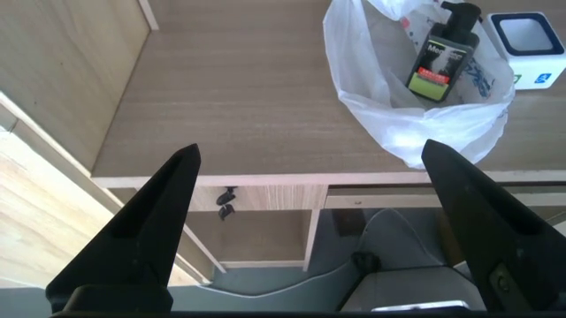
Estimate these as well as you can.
Give me the depth of the surface at x=455, y=82. 0.429 m
Next: depth of the surface at x=181, y=300 minus depth of the surface at x=41, y=211. 0.527 m
What is the Euclidean distance between the surface at x=253, y=93 and the surface at x=41, y=211? 0.355 m
For this image, determine the depth of the surface at x=273, y=80. 0.465 m
does the surface at x=253, y=93 exceed 0.3 m in distance from the camera
Yes or no? Yes
What's the camera's distance to the surface at x=128, y=66? 0.468 m
